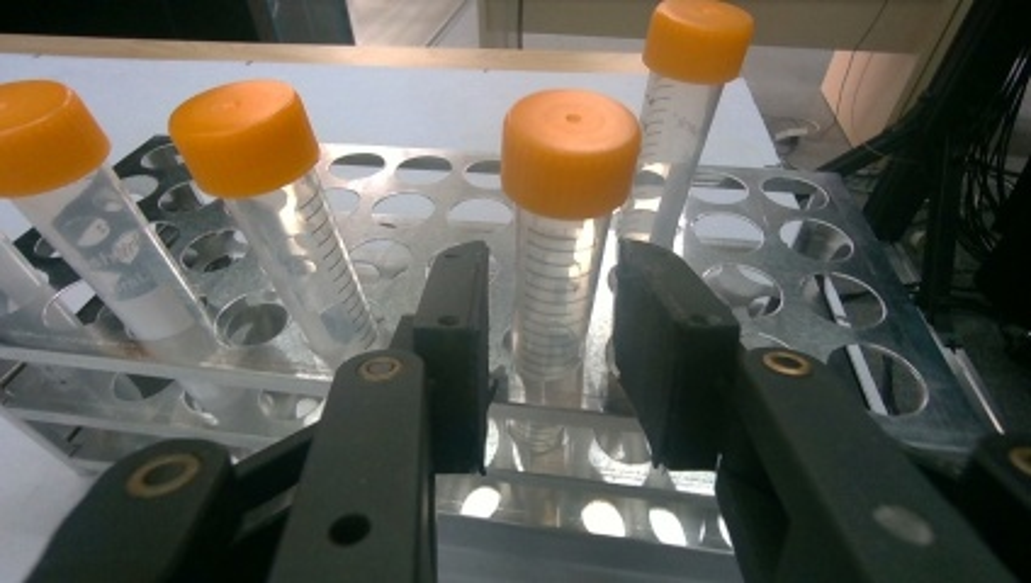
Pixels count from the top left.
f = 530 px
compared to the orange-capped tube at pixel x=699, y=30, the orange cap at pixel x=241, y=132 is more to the left in this shot.
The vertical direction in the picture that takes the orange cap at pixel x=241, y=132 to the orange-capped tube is up.
